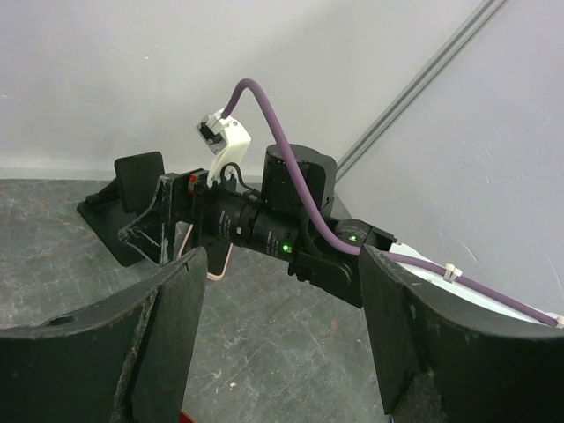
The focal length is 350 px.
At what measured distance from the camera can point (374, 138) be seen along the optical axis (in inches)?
34.54

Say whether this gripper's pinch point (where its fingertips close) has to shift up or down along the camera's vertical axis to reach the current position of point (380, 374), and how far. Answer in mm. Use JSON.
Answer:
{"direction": "down", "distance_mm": 38}

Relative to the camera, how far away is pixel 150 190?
427 mm

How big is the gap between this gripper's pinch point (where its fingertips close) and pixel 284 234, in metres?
0.20

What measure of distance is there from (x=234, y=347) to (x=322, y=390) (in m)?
0.15

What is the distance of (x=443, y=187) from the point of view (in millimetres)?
776

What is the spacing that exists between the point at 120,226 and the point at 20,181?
0.14 m

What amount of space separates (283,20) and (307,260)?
37.4 cm

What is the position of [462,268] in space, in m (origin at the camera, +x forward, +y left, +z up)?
(0.754, -0.384, -0.123)

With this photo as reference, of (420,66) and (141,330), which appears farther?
(420,66)

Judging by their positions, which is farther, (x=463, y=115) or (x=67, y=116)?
(x=463, y=115)

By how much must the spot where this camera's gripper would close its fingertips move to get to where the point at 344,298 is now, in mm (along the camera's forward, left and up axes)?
(182, -56, -64)

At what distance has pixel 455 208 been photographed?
759 mm

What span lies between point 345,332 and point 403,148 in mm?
467

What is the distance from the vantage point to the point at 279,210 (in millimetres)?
344

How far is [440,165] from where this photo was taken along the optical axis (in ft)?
2.55

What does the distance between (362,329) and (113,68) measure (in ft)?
1.91

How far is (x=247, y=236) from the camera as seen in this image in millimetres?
361

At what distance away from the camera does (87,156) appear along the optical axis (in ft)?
1.72

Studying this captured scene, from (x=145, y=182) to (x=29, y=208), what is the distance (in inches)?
6.40

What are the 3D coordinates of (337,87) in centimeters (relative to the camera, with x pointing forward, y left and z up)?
(68.9, -10.0, 25.0)

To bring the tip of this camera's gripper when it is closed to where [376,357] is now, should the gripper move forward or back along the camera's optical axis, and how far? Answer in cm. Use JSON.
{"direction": "back", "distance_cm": 2.6}

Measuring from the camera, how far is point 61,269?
41.4cm

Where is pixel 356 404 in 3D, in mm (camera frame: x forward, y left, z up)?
(530, -107, -296)

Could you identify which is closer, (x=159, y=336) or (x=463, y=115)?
(x=159, y=336)

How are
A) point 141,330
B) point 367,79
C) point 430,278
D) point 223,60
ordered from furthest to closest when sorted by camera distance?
point 367,79, point 223,60, point 430,278, point 141,330

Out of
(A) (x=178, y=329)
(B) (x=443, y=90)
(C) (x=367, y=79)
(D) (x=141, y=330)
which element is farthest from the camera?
(B) (x=443, y=90)
